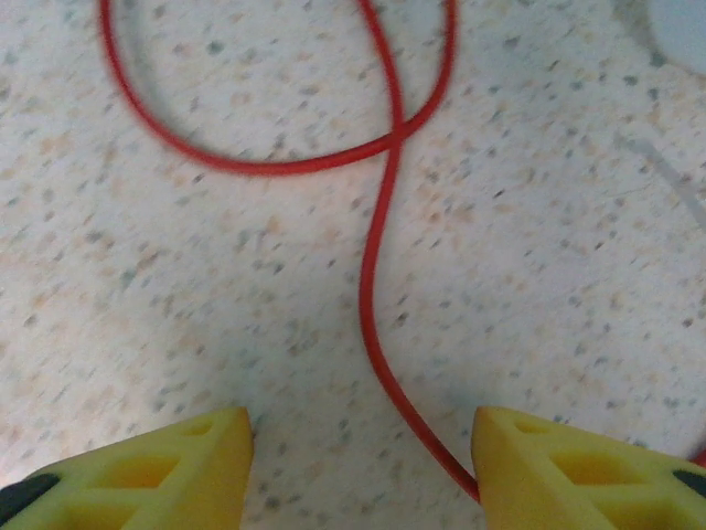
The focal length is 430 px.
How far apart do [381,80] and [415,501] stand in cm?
9.8

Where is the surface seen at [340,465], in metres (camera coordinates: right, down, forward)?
(-0.003, 0.044, 0.096)

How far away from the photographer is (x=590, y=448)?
7.1 centimetres

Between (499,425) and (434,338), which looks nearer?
(499,425)

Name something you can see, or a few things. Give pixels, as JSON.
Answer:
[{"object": "red cable", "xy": [380, 222]}]

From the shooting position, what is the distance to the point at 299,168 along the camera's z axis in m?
0.098

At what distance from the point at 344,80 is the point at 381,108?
1.1cm

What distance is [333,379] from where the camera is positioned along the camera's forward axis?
0.097 meters

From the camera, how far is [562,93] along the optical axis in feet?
0.347

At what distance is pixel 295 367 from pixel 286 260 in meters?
0.024

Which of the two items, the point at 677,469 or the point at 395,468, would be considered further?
the point at 395,468

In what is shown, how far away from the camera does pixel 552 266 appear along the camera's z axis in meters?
0.103

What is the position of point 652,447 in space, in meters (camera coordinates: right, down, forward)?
(0.071, 0.042, 0.102)

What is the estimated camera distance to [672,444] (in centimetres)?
10.2

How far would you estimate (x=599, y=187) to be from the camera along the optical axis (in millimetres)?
105

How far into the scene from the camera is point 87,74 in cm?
9.8

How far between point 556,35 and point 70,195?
122mm

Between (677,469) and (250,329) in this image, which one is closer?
(677,469)
